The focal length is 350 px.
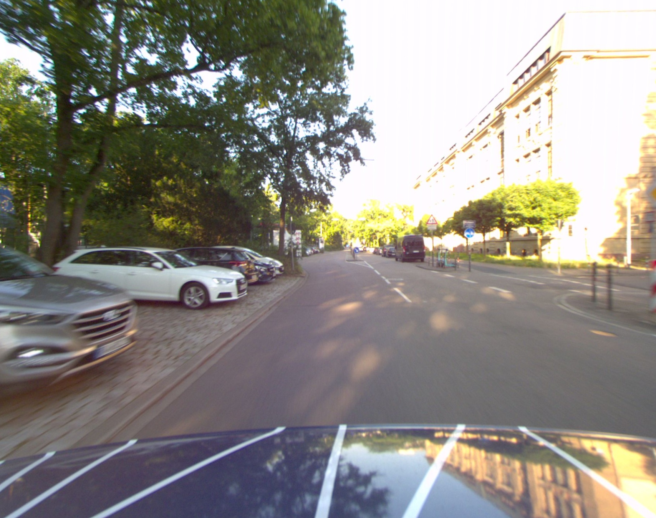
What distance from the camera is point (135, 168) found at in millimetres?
21085

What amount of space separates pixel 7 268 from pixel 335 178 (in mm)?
15049

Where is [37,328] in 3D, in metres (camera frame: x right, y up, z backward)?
(-2.53, -0.60, -3.20)

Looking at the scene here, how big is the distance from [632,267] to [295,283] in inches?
746

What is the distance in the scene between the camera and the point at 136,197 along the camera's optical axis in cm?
2039

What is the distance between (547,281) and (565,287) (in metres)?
1.75

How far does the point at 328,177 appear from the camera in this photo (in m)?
18.2

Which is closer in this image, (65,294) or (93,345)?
(93,345)

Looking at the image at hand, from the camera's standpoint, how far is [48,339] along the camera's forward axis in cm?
331

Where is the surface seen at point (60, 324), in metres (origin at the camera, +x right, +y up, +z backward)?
(-2.48, -0.60, -3.40)

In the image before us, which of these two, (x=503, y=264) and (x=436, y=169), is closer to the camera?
(x=503, y=264)

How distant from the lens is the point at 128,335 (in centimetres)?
426

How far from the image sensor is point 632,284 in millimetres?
12487

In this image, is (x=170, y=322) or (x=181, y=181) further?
(x=181, y=181)

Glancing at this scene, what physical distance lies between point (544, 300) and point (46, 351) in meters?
9.67

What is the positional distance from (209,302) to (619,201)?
3251 cm

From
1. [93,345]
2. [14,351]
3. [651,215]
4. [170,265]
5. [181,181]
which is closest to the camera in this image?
[14,351]

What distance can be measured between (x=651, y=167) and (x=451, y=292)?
28768 mm

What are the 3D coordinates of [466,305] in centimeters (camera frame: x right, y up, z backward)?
(329, -108, -809)

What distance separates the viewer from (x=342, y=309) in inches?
357

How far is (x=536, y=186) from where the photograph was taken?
20.9m

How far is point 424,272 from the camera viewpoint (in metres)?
17.7

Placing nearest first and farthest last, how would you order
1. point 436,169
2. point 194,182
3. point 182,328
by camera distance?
point 182,328 → point 194,182 → point 436,169
